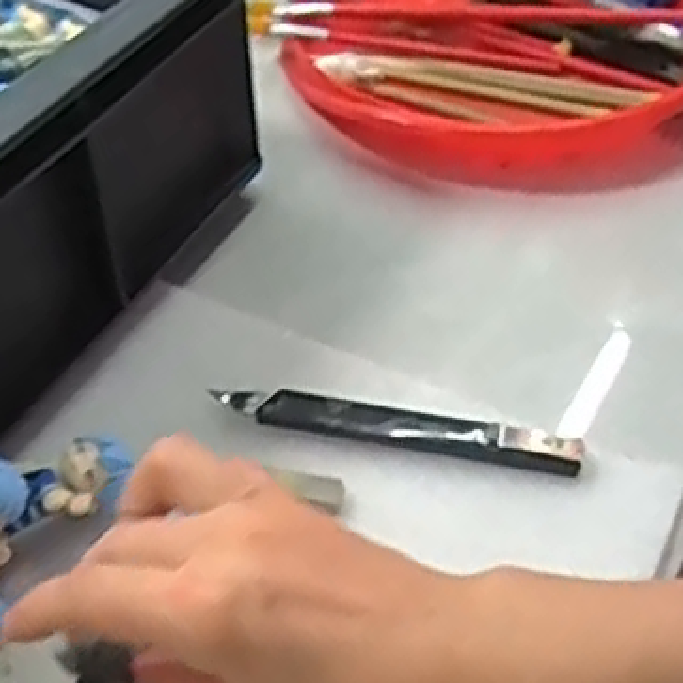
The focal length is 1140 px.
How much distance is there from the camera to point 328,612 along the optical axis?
0.288 meters

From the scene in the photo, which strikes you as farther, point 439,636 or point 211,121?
point 211,121

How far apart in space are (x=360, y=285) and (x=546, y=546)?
5.87 inches

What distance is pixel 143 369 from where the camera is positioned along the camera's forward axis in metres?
0.459

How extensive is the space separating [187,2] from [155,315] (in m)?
0.129

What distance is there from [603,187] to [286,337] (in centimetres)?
19.9

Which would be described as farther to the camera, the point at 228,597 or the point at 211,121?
the point at 211,121

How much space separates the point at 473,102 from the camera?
0.610m

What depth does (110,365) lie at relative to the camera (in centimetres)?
46.6

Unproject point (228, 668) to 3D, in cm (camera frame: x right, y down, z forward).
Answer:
(-2.8, 8.2, 28.6)

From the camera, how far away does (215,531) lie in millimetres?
304

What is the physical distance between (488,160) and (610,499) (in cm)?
20.8

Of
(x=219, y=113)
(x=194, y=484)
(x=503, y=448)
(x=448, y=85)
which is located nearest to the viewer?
(x=194, y=484)

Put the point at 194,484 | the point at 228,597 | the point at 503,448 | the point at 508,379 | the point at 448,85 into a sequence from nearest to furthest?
the point at 228,597 < the point at 194,484 < the point at 503,448 < the point at 508,379 < the point at 448,85

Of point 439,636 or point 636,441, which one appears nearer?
point 439,636

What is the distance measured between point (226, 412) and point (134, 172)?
6.19 inches

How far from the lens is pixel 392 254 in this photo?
51.5 cm

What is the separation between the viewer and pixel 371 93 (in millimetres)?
591

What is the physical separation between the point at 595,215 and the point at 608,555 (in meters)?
0.205

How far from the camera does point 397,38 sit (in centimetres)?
63.8

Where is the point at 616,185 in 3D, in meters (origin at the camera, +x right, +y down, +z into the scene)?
(0.138, -0.078, 0.570)

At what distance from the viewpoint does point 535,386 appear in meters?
0.462

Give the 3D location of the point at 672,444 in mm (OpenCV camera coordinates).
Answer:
(127, 40, 435)
